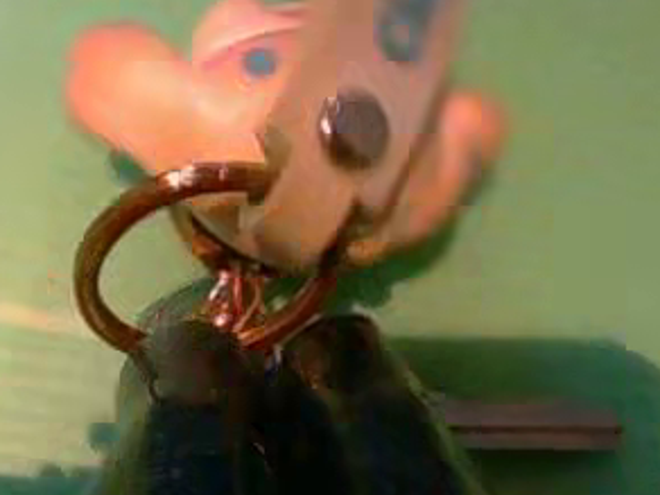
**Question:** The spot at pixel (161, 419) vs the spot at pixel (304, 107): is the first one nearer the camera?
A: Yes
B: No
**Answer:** A

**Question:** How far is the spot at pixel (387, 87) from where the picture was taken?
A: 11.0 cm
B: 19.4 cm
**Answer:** A

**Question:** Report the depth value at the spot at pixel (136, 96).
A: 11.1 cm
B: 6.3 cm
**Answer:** A

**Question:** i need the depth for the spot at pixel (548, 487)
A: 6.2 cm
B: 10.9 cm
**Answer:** B

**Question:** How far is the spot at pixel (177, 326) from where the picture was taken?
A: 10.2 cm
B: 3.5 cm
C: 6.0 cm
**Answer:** A

